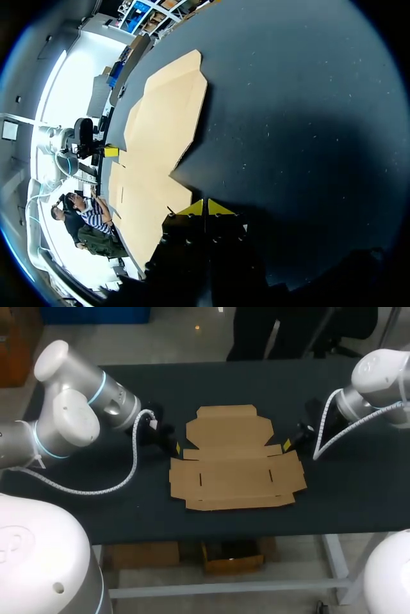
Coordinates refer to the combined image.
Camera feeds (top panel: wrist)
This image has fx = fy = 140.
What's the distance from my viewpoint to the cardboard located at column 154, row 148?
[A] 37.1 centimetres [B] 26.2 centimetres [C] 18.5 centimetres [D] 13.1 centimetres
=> [C] 18.5 centimetres
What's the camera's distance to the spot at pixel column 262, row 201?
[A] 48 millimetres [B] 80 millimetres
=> [B] 80 millimetres
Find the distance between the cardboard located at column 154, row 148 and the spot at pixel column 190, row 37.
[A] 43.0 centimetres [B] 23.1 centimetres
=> [B] 23.1 centimetres
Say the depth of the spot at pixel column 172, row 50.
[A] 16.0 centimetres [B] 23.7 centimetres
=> [B] 23.7 centimetres
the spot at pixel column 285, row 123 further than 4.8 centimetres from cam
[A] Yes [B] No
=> [A] Yes
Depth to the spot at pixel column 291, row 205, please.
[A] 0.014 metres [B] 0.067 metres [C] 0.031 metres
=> [B] 0.067 metres
